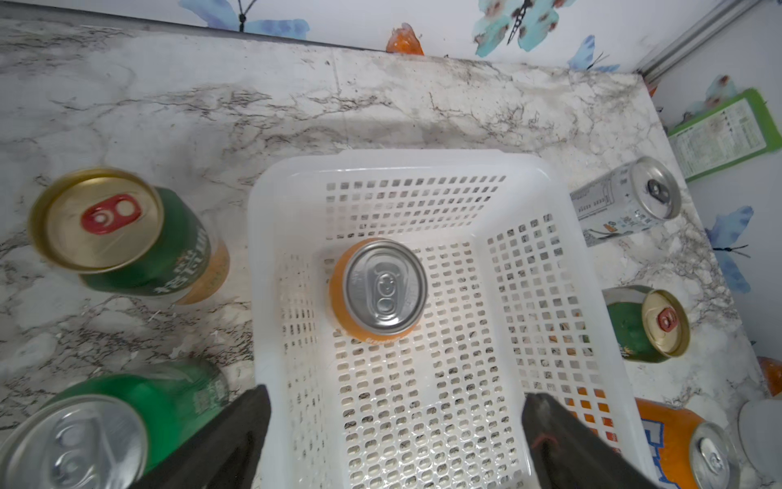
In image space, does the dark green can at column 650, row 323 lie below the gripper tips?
No.
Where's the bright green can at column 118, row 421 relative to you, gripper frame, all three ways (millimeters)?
126 mm left, 34 mm down and 16 mm forward.
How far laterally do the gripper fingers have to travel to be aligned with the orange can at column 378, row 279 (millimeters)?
10 mm left.
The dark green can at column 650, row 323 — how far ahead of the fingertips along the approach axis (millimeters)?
Around 119 mm.
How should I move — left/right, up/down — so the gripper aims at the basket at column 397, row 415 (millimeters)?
3 mm right and 162 mm down.
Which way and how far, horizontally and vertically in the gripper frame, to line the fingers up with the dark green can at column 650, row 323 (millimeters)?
217 mm right and 69 mm down.
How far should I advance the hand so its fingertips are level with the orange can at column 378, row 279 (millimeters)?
Around 78 mm.
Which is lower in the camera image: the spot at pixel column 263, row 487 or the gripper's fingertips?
The spot at pixel column 263, row 487.
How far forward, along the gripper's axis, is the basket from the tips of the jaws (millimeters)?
Around 105 mm.
